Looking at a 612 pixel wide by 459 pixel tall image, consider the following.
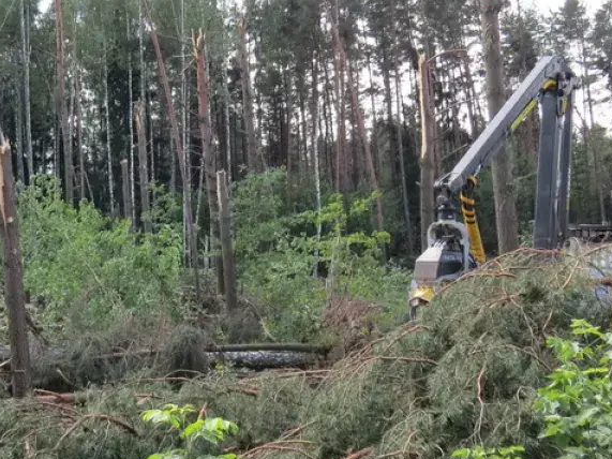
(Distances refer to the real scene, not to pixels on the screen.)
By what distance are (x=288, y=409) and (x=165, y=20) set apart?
22.8 metres

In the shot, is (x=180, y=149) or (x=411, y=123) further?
(x=411, y=123)

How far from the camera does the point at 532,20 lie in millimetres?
33745

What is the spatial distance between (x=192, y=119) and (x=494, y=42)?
19.8 m

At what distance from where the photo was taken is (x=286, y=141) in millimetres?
34773

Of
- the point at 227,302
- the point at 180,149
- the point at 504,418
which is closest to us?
the point at 504,418

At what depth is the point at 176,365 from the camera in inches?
334

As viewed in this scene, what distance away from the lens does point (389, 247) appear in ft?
98.8

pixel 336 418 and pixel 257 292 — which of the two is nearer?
pixel 336 418

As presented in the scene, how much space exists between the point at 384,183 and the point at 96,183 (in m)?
11.5

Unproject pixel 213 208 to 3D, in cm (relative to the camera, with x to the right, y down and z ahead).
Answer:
(-150, -34, 1357)

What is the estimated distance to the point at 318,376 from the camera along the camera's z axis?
6.33 m

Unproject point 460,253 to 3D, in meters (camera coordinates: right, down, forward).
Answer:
(1.46, 0.23, 8.01)

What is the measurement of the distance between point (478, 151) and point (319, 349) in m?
3.32

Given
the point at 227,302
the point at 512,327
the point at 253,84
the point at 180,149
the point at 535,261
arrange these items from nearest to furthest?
the point at 512,327 < the point at 535,261 < the point at 227,302 < the point at 180,149 < the point at 253,84

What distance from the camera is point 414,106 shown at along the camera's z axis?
33.3m

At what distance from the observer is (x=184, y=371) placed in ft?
27.4

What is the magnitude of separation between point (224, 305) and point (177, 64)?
62.7ft

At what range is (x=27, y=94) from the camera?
25.8 metres

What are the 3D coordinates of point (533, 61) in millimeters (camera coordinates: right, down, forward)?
(8256, -6108, 30645)

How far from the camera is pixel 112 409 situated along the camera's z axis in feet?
18.2

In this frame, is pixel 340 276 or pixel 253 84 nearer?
pixel 340 276

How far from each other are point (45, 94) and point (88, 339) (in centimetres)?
2429
